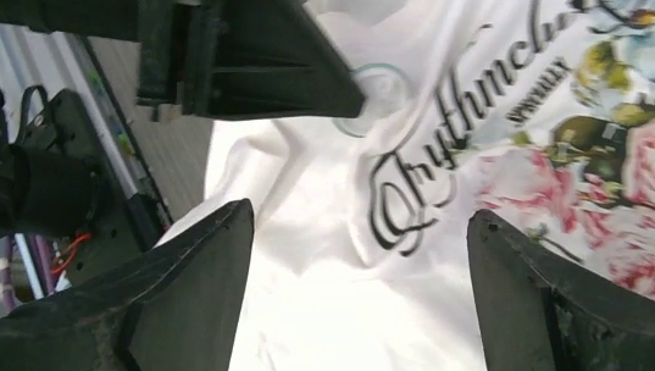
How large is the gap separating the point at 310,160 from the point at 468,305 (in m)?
0.134

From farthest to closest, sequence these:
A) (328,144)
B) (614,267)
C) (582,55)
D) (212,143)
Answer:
(212,143), (328,144), (582,55), (614,267)

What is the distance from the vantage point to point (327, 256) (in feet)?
1.056

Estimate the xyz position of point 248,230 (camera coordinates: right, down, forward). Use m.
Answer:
(-0.022, 0.013, 0.155)

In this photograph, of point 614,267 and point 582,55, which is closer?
point 614,267

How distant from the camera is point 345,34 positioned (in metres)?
0.346

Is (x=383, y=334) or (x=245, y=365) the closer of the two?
(x=383, y=334)

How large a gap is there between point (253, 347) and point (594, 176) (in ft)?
0.733

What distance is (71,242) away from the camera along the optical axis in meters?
0.413

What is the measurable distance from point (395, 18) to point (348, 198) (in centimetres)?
11.8

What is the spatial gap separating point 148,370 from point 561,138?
0.244 meters

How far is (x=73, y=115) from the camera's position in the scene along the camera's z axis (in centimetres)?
44.9

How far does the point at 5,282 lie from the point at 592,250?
446 millimetres

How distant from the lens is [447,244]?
289mm

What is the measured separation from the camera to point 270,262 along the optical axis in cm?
33.9

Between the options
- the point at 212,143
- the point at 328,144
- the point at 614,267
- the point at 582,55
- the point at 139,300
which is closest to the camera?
the point at 139,300

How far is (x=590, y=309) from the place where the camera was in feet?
0.244

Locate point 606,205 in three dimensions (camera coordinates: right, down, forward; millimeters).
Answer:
(139, 10, 253)

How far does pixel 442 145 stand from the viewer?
0.985ft

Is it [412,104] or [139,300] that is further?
[412,104]

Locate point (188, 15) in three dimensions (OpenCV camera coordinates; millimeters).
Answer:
(-51, -63, 194)

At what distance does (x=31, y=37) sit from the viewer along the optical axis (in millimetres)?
512

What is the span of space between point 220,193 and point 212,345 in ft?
0.837
